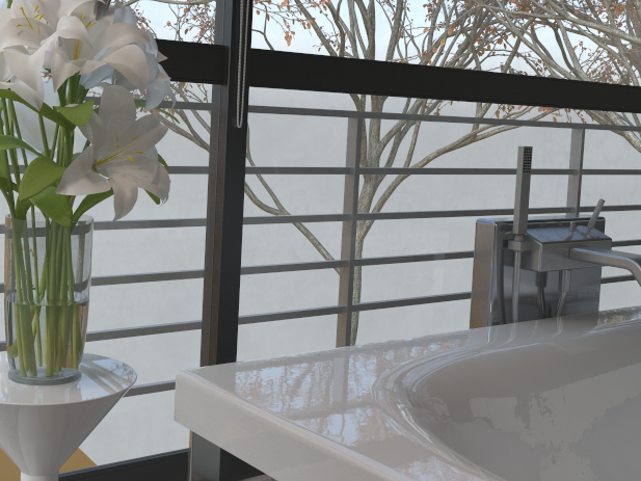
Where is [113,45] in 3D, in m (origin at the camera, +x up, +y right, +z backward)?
(0.29, -0.30, -1.33)

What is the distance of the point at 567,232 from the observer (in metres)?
2.14

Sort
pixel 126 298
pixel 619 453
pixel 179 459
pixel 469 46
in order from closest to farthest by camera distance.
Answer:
pixel 619 453 → pixel 179 459 → pixel 126 298 → pixel 469 46

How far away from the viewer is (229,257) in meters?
2.22

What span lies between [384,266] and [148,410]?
110 cm

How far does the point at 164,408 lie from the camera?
3.36 m

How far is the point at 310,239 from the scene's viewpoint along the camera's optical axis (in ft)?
56.6

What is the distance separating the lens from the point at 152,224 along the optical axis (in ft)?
16.6

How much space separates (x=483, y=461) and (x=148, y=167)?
0.76m

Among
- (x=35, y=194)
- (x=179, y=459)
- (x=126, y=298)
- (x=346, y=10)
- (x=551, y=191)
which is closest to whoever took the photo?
(x=35, y=194)

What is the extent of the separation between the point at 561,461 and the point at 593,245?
22.4 inches

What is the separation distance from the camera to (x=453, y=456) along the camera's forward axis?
1.20m

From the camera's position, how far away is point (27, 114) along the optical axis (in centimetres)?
154

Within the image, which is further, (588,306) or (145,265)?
(145,265)

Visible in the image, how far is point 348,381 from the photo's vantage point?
1491 millimetres

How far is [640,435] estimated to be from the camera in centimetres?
194

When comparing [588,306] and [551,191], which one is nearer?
[588,306]

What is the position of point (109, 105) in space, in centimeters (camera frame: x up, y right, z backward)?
(20, -32, -136)

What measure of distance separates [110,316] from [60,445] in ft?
6.30

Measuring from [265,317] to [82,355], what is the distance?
351 cm

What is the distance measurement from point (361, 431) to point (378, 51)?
2.73 meters

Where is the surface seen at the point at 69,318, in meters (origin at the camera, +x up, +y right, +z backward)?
(-0.12, -0.40, -1.44)

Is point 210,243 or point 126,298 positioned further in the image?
point 210,243
